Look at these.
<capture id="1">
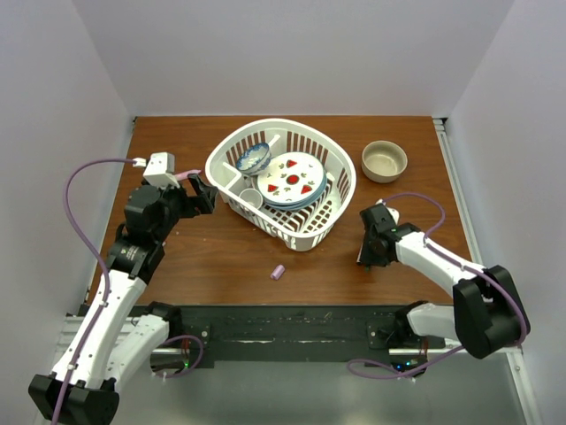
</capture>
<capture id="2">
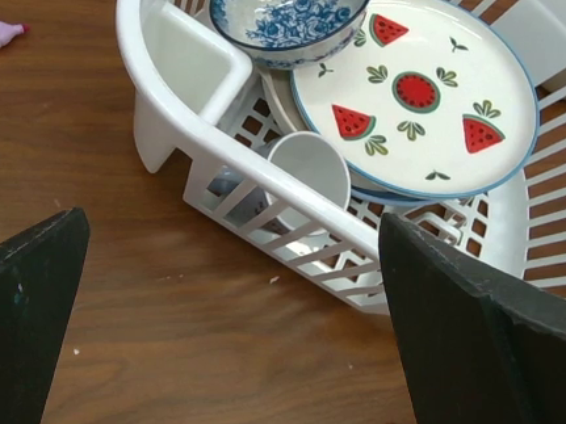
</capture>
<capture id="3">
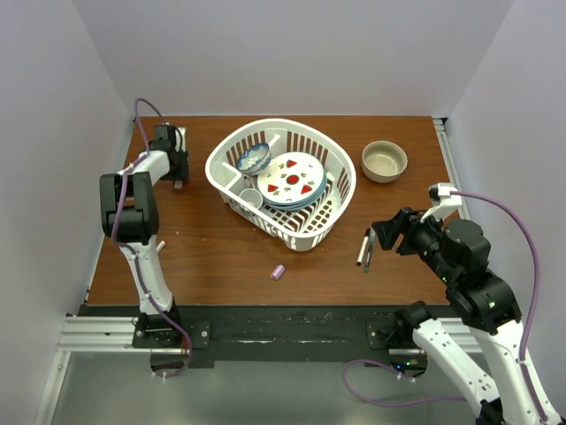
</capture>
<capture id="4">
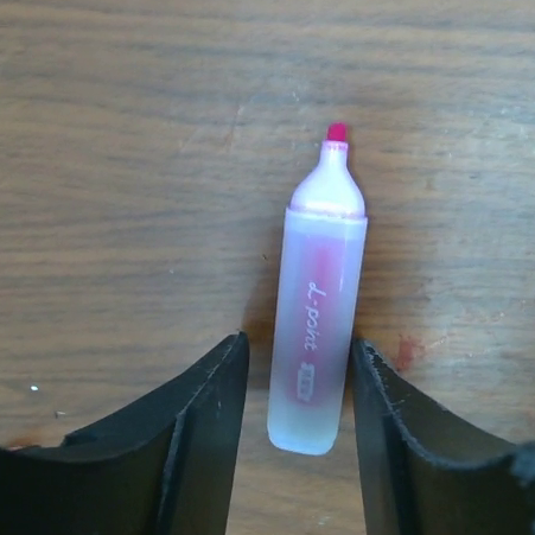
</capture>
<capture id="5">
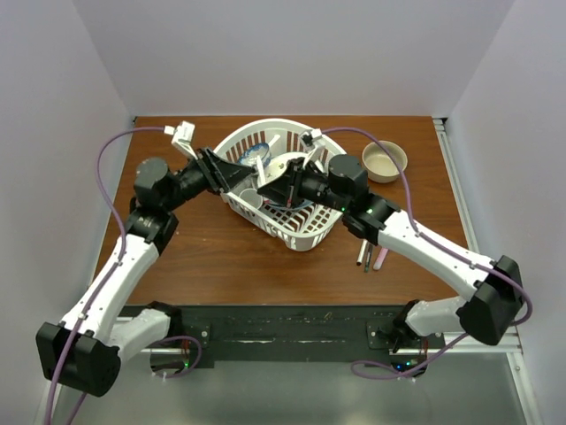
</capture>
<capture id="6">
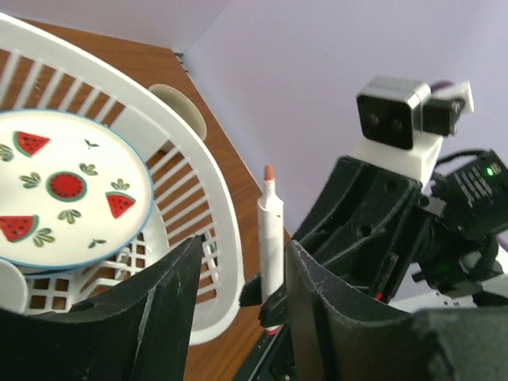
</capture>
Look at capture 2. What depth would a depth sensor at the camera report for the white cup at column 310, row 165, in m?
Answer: 0.347
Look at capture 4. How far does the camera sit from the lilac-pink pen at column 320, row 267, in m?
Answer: 0.132
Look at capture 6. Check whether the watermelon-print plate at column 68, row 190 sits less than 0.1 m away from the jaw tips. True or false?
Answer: false
